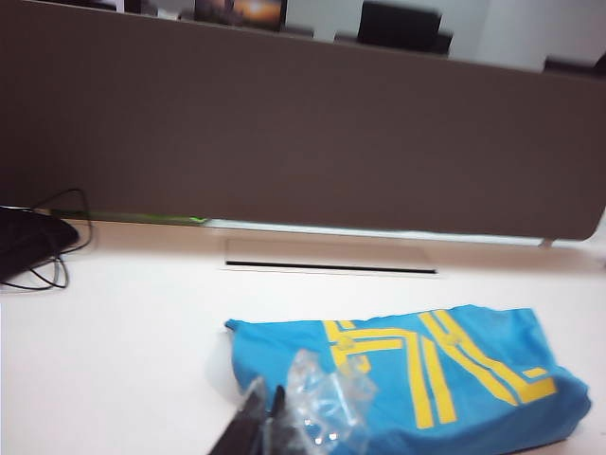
Query: How much distance separates the camera from point (x=458, y=85)?
[A] 151.0 cm
[B] 72.1 cm
[C] 316.4 cm
[D] 662.8 cm
Result: B
Query: Estimate how far point (x=33, y=369) lies from point (x=493, y=22) in the physical scene.
[A] 270.2 cm
[B] 80.9 cm
[C] 120.9 cm
[D] 180.8 cm
Result: A
Query: Looking at this photo, what's the depth of point (x=493, y=22)?
[A] 242.0 cm
[B] 147.5 cm
[C] 397.1 cm
Result: A
Query: Does point (x=215, y=150) or point (x=33, y=369) sit farther from the camera?
[A] point (x=215, y=150)
[B] point (x=33, y=369)
Result: A
Query: From where the camera stands, is point (x=112, y=171) or point (x=570, y=430) closer?
[A] point (x=112, y=171)
[B] point (x=570, y=430)
Result: B
Query: How far does the camera sit from point (x=411, y=232)?
[A] 148.6 cm
[B] 89.3 cm
[C] 247.2 cm
Result: B
